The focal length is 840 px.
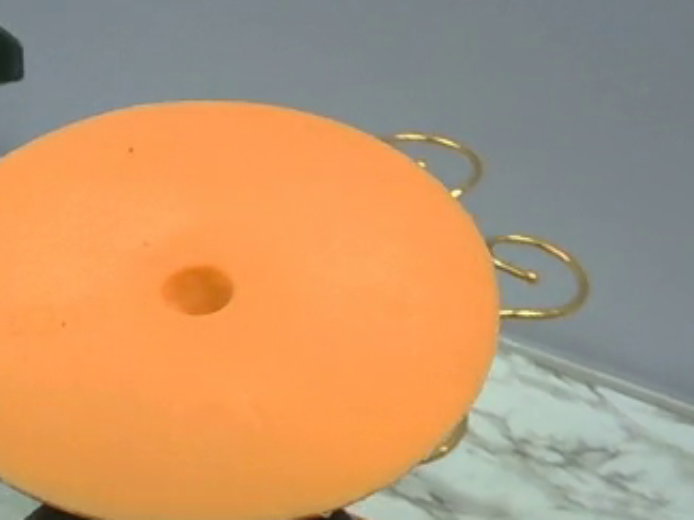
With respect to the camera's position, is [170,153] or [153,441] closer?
[153,441]

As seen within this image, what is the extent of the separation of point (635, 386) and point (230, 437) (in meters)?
0.78

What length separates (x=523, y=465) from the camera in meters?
0.72

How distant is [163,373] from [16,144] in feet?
3.35

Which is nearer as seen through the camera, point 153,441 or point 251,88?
point 153,441

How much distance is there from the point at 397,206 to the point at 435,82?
640mm

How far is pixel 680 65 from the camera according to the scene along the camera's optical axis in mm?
648

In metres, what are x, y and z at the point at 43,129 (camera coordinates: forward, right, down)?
(0.981, -0.365, -0.158)

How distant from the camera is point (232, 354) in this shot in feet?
0.31

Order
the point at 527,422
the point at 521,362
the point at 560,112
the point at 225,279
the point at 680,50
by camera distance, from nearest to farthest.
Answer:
the point at 225,279 → the point at 680,50 → the point at 560,112 → the point at 527,422 → the point at 521,362

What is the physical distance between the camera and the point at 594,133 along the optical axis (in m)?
0.70

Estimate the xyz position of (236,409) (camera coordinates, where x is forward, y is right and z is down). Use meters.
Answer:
(0.088, -0.012, 0.016)

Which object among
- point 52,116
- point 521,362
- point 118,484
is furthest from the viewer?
point 52,116

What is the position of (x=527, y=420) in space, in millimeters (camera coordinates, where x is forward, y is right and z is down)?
(758, 157, 142)

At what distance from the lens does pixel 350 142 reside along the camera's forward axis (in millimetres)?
124

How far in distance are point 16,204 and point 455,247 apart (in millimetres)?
58

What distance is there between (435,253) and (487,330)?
13 mm

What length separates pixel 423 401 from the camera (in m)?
0.09

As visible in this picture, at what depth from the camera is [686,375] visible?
2.611 feet

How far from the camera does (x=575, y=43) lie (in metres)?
0.67

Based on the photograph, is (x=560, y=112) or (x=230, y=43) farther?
(x=230, y=43)

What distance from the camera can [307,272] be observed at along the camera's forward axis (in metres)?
0.10
